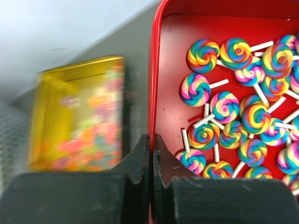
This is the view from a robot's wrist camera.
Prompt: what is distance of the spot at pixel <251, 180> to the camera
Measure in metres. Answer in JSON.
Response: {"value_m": 0.033}

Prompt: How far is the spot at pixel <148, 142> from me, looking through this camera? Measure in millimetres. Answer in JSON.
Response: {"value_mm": 124}

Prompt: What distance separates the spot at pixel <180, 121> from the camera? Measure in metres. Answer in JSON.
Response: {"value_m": 0.177}

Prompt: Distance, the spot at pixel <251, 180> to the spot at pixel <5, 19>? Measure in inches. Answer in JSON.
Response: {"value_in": 14.7}

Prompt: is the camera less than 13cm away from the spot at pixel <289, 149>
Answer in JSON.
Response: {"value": false}

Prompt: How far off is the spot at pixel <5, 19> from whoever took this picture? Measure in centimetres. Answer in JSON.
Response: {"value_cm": 28.7}

